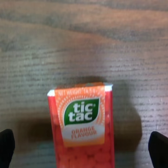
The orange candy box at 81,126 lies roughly 0.5 in from the fingertips.
